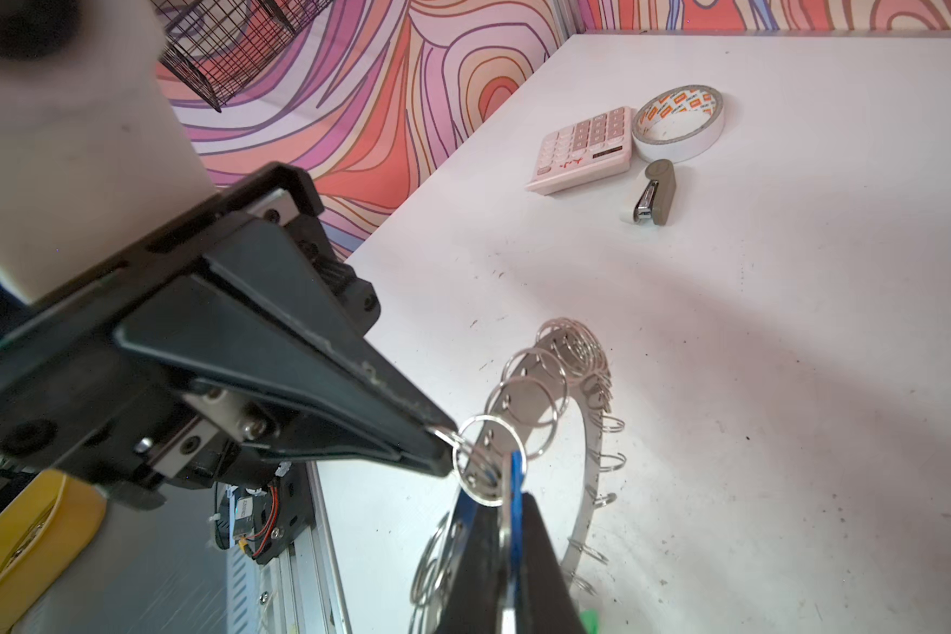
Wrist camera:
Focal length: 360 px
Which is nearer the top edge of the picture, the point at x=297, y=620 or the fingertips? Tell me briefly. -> The fingertips are nearer the top of the picture than the point at x=297, y=620.
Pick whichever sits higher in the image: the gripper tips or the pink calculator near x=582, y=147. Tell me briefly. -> The pink calculator near x=582, y=147 is higher in the image.
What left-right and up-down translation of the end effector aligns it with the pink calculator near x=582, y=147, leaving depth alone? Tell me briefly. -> Roughly 4.2 inches to the right and 2.0 inches up.
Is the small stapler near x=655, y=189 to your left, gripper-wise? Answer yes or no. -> No.
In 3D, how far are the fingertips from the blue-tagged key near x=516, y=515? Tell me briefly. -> Approximately 0.6 inches.
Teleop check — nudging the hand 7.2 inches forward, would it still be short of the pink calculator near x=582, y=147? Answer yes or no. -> Yes.
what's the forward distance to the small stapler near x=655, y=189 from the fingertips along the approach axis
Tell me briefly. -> Roughly 12.0 inches.
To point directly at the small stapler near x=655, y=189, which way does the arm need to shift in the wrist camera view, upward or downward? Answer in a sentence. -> Go up to aim at the small stapler near x=655, y=189.
